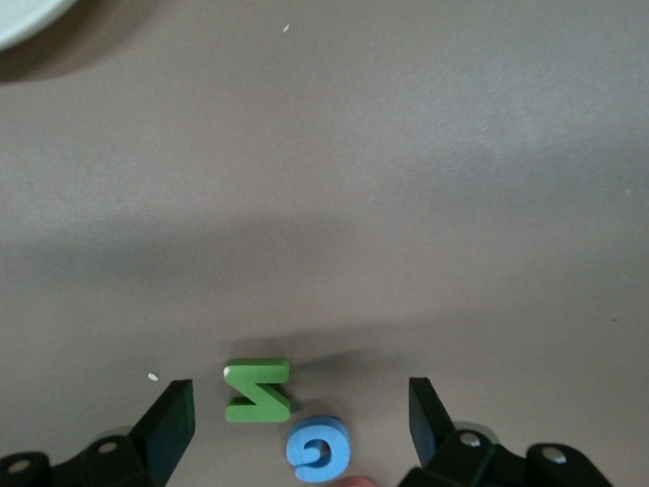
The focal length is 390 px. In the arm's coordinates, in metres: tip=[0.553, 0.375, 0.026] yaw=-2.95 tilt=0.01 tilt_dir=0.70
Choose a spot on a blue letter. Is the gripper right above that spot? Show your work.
Blue letter: at (317, 450)
Where the gripper would land: (305, 358)
Error right in the image: about 0.005 m
Error up in the image: about -0.046 m
Image right, in the arm's axes = (cos(yaw), sin(yaw)) = (cos(-2.95), sin(-2.95)) = (-0.982, -0.190)
Image up, in the arm's axes = (-sin(yaw), cos(yaw)) = (0.190, -0.982)
Move = error right * image right + error up * image up = 0.005 * (-0.982, -0.190) + (-0.046) * (0.190, -0.982) = (-0.014, 0.044) m
Target = tip + move = (0.553, 0.375) + (-0.014, 0.044) = (0.539, 0.419) m
Length of the move = sqrt((-0.014)^2 + 0.044^2) = 0.046 m
Lined up (within 0.02 m)? 0.046 >= 0.02, so no
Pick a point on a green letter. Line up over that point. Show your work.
Green letter: at (258, 391)
Where the gripper would land: (305, 358)
Error right in the image: about -0.023 m
Error up in the image: about -0.014 m
Image right, in the arm's axes = (cos(yaw), sin(yaw)) = (cos(-2.95), sin(-2.95)) = (-0.982, -0.190)
Image up, in the arm's axes = (-sin(yaw), cos(yaw)) = (0.190, -0.982)
Move = error right * image right + error up * image up = -0.023 * (-0.982, -0.190) + (-0.014) * (0.190, -0.982) = (0.020, 0.018) m
Target = tip + move = (0.553, 0.375) + (0.020, 0.018) = (0.573, 0.393) m
Length of the move = sqrt(0.020^2 + 0.018^2) = 0.027 m
Lined up to begin with (within 0.02 m)? 0.027 >= 0.02, so no
